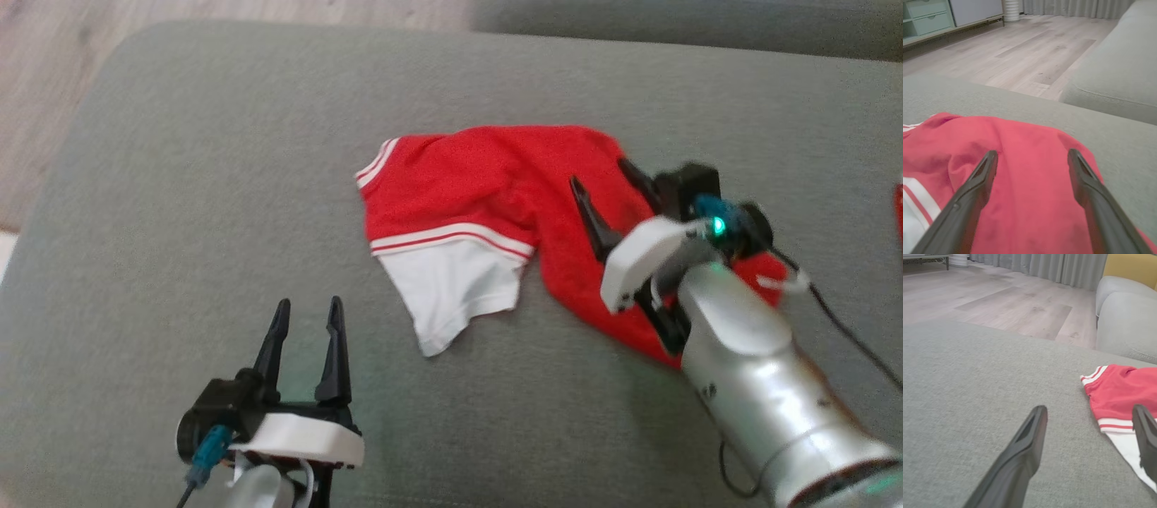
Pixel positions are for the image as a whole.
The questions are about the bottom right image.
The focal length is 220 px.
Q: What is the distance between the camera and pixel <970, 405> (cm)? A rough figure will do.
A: 24 centimetres
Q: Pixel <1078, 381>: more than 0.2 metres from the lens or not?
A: Yes
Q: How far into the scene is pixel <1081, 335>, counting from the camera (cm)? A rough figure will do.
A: 157 centimetres
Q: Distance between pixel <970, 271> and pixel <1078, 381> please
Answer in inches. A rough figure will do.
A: 125 inches
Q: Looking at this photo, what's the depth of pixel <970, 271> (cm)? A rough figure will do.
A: 303 centimetres
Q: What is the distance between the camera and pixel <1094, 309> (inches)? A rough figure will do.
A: 93 inches
